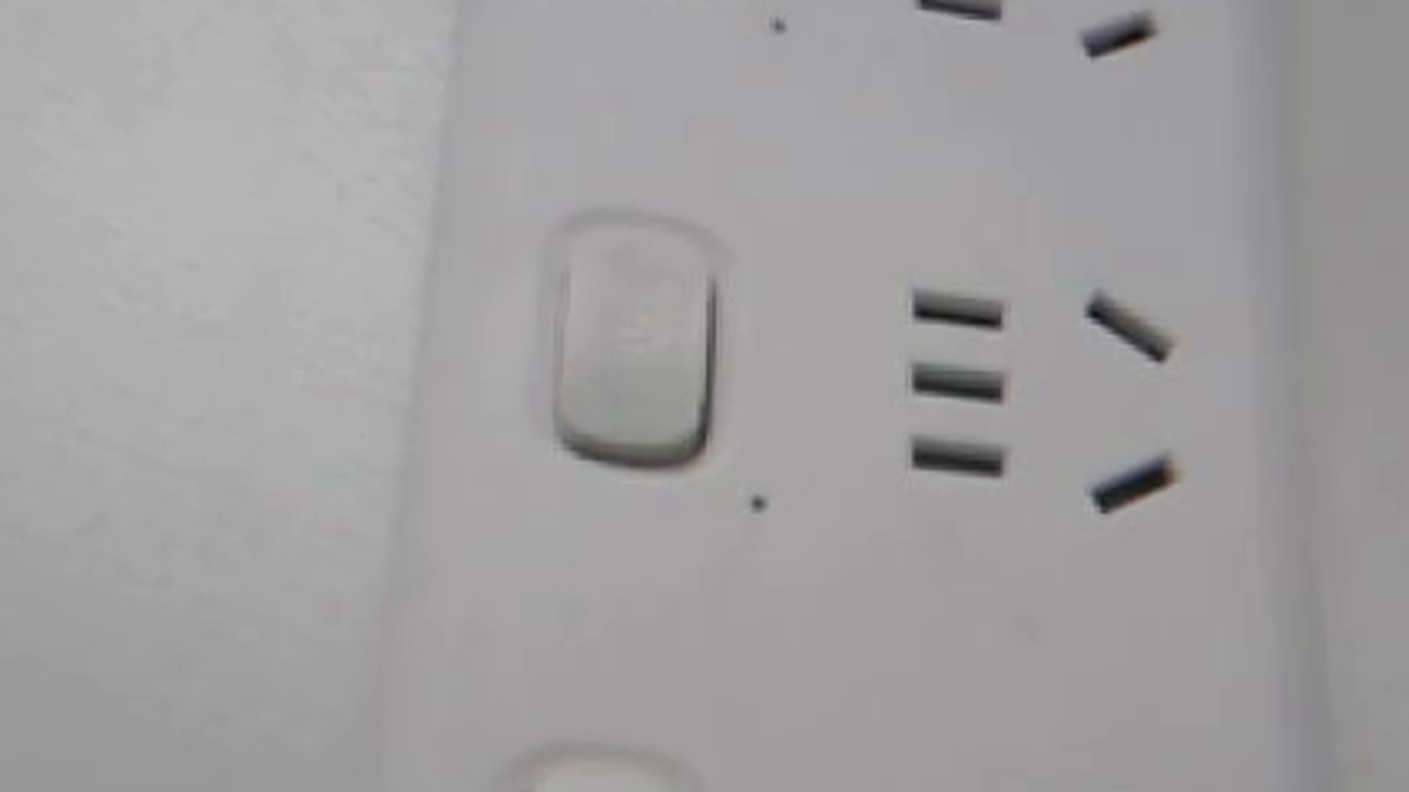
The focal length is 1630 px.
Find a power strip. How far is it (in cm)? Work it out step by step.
Pixel: (843, 644)
Edges: (379, 671), (1321, 671)
Size in the image = 1321 − 379 = 942 px
Physical size ≈ 7.0 cm
Distance = focal length × physical size / size in the image = 1630 × 7.0 / 942 = 12.1 cm
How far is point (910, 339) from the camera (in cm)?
12.5
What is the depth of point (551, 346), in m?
0.120
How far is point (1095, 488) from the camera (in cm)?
12.5
